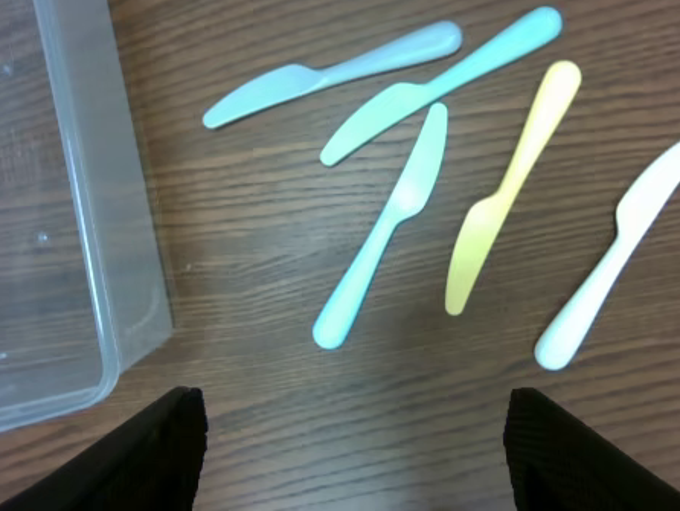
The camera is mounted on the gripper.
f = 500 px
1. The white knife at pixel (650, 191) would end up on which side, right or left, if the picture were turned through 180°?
left
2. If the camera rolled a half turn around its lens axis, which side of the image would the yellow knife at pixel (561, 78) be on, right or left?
left
